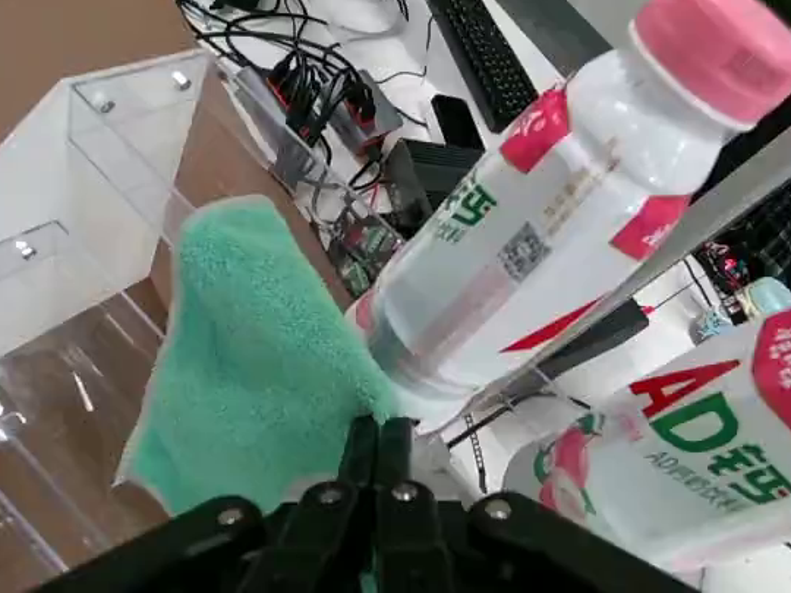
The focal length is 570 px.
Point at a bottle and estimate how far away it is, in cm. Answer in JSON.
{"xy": [588, 179], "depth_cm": 14.5}
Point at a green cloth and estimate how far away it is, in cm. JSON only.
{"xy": [262, 377], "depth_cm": 16.4}
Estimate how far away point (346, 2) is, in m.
0.848
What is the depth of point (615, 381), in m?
0.629
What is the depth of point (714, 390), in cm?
17.0
